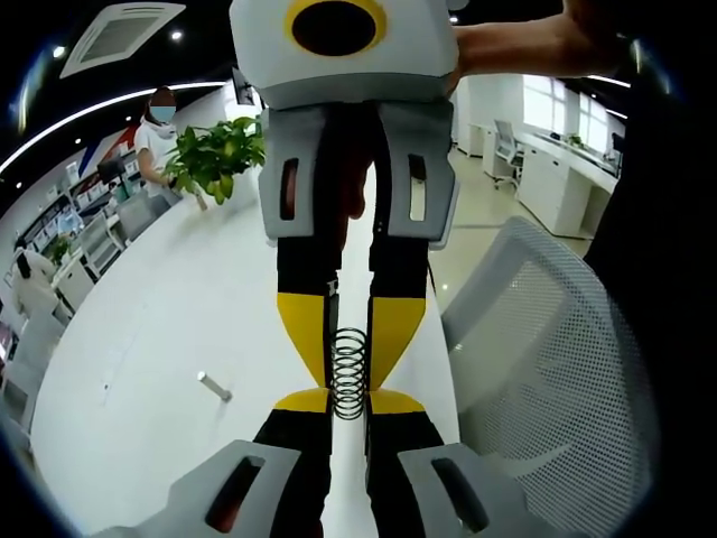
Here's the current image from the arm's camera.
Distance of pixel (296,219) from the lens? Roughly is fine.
about 9 centimeters
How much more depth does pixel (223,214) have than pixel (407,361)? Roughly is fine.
about 44 centimeters
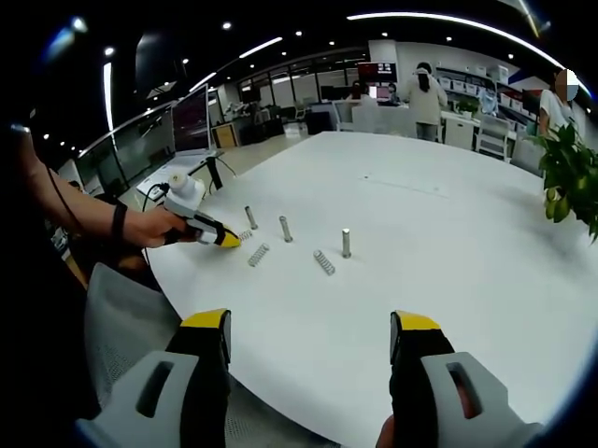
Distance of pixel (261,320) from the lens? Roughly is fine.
about 27 centimeters
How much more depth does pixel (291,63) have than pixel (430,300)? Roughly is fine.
about 431 centimeters
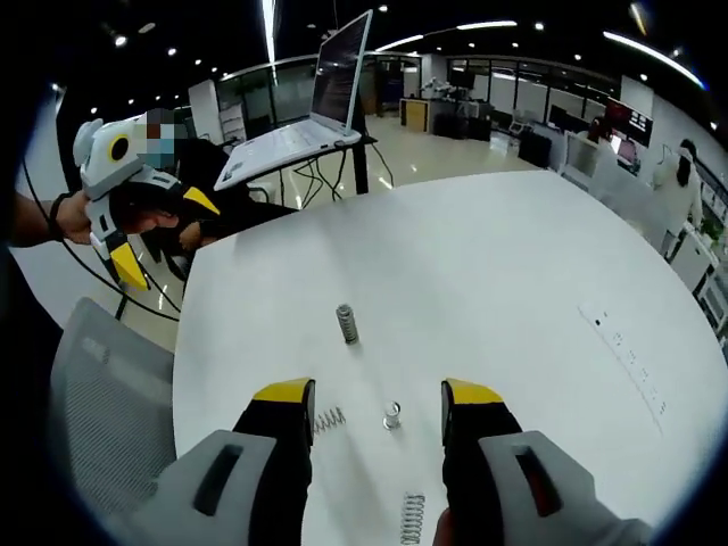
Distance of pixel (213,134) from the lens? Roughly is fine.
about 404 centimeters
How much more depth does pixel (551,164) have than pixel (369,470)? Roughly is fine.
about 280 centimeters
